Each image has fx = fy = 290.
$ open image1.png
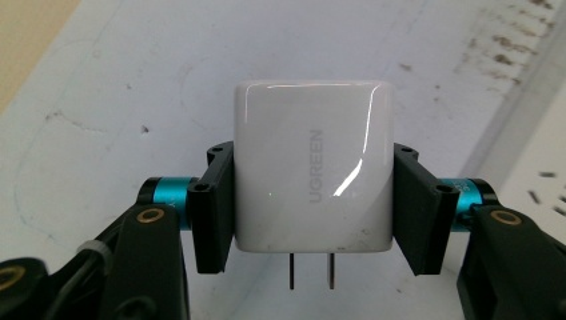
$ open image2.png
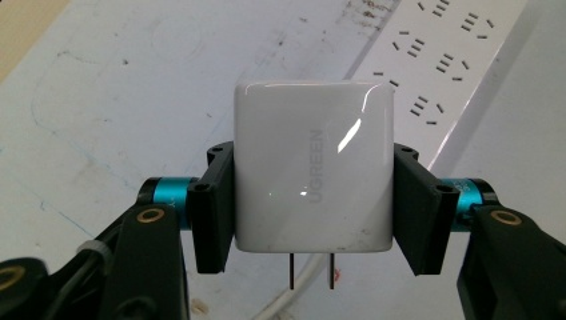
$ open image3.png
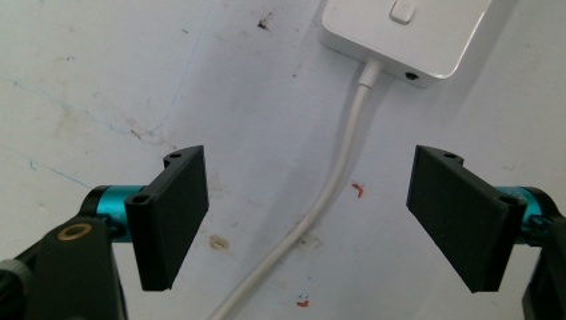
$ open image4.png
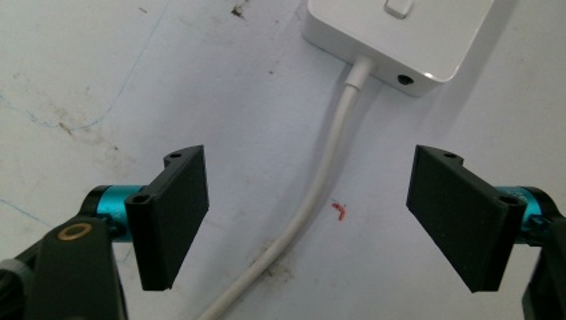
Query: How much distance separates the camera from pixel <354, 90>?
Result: about 161 millimetres
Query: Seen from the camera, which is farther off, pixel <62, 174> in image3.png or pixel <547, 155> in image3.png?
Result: pixel <62, 174> in image3.png
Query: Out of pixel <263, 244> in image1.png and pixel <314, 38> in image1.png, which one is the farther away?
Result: pixel <314, 38> in image1.png
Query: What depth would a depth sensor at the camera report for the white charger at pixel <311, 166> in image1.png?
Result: about 89 millimetres
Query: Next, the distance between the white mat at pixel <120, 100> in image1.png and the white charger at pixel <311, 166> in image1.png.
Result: about 163 millimetres
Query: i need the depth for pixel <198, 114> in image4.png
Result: about 176 millimetres
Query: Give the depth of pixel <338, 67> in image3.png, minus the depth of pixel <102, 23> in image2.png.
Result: -83 millimetres
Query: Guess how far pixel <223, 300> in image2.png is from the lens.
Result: about 231 millimetres
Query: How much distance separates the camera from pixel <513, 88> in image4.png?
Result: about 177 millimetres
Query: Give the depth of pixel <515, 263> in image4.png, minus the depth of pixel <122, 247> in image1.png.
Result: 114 millimetres
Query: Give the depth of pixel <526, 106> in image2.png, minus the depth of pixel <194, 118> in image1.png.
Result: 55 millimetres
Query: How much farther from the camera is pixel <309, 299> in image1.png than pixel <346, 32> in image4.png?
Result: 28 millimetres
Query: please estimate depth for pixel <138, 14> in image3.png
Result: about 215 millimetres
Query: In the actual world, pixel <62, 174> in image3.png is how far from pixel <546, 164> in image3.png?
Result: about 359 millimetres
